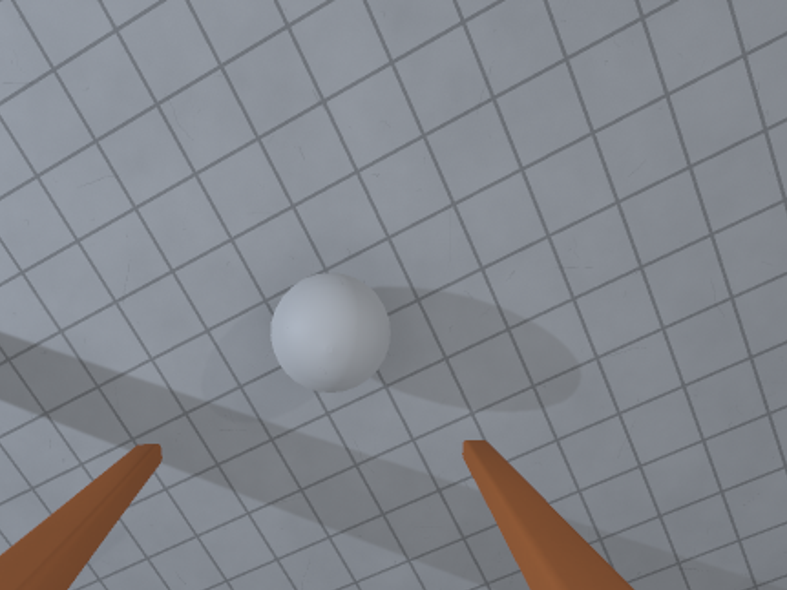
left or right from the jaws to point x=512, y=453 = right
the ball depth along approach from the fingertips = 9.9 centimetres
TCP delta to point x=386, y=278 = right: 3.6 centimetres, up: 3.2 centimetres, forward: 16.4 centimetres
